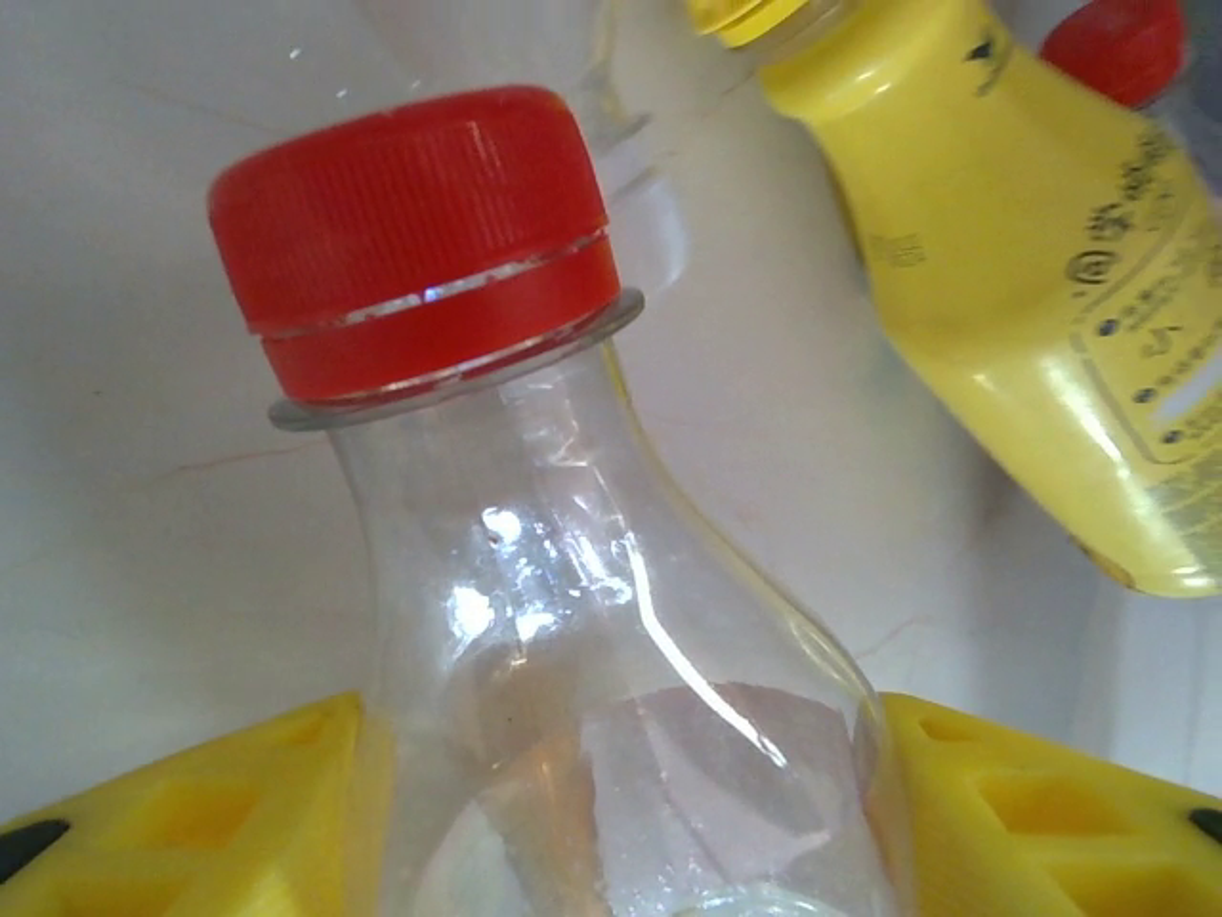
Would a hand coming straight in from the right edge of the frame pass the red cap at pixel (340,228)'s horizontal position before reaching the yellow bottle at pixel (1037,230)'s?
no
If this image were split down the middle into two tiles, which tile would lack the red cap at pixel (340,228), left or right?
right
